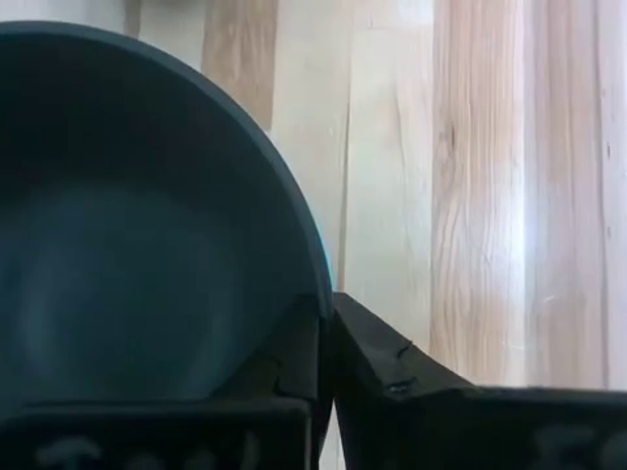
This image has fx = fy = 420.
1. How much further from the lens than point column 137, row 93 is point column 414, row 297? Tell me briefly.
113 millimeters more distance.
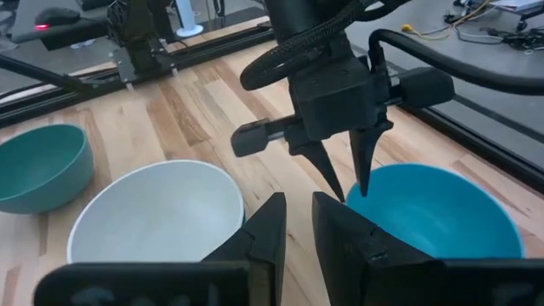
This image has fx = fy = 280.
2. How much further from the lens than point column 343, row 79 is point column 520, row 197? Tell me briefly.
173 millimeters more distance.
